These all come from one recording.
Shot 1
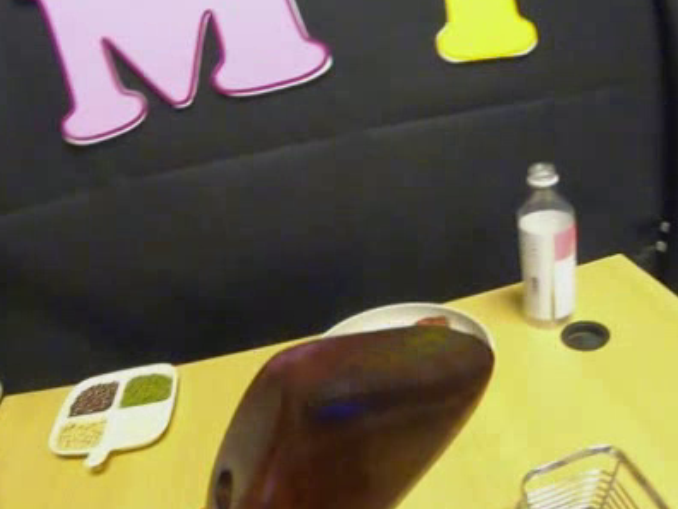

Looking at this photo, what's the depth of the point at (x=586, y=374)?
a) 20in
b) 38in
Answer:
a
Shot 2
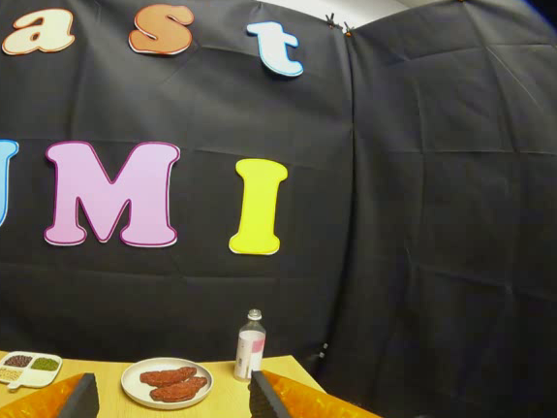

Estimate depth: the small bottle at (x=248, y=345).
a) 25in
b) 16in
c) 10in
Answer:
a
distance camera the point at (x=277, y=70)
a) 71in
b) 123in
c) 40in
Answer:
c
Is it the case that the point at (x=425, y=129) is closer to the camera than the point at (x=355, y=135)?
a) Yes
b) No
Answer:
a
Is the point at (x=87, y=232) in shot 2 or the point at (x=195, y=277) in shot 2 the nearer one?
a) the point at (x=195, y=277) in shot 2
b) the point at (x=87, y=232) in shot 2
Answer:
b
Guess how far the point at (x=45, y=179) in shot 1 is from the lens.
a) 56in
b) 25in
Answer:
b
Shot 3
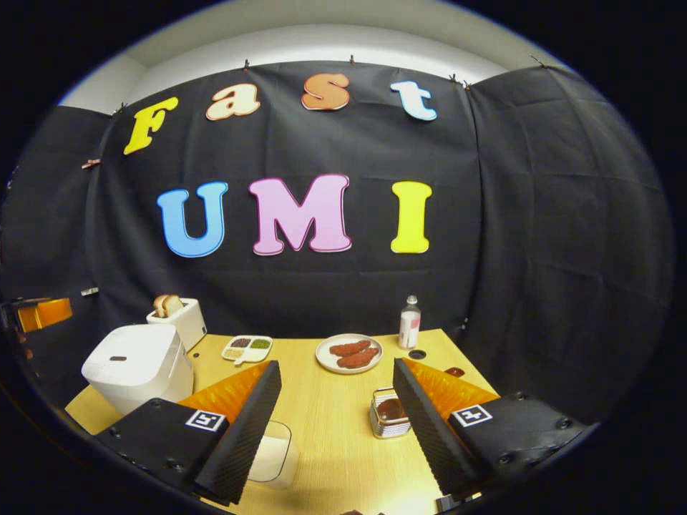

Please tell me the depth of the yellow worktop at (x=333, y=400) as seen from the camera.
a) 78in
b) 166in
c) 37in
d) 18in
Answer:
d
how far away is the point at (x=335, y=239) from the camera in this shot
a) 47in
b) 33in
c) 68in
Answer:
b
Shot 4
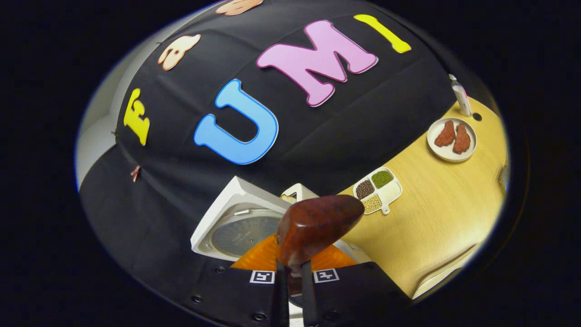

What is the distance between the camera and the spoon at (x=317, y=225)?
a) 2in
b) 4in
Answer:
a
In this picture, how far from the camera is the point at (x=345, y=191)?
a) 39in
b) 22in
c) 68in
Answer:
b
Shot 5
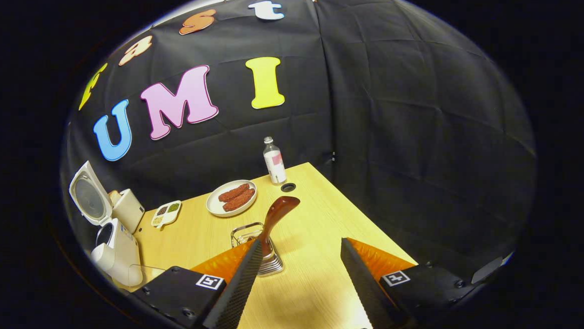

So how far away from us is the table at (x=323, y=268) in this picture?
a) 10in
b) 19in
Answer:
a
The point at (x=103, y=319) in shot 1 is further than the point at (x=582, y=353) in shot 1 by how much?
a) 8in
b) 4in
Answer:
a
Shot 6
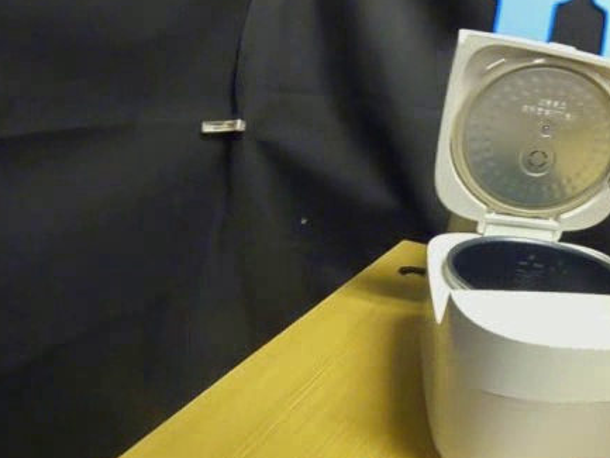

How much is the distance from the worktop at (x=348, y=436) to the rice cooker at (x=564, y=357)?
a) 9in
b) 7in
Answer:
a
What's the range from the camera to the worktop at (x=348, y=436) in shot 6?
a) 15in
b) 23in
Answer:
a
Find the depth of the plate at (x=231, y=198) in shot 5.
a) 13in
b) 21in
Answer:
b
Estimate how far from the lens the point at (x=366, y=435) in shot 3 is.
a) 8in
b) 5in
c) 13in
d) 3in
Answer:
c
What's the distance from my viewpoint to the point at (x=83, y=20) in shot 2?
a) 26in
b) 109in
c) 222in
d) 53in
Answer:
a
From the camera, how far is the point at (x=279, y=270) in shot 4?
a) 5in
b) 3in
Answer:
b
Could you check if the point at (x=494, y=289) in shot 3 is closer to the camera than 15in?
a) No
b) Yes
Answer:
a
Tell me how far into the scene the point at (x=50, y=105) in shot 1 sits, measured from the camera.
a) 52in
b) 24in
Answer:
b
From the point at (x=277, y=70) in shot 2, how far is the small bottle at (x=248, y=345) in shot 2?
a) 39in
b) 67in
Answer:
a
